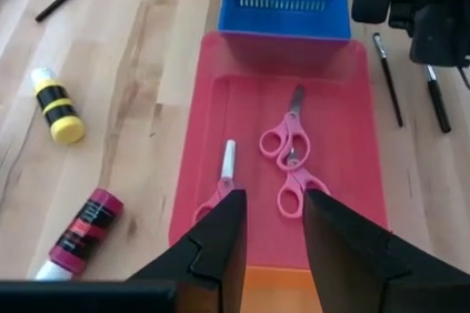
- If the picture were reflected across its vertical centre line, is the yellow bottle at column 63, row 120 then to the left or right of the pink-handled scissors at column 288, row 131?
= right
- If the pink-handled scissors stays put and the yellow bottle at column 63, row 120 is nudged sideways toward it, is the yellow bottle at column 63, row 120 nudged right or left?
= right
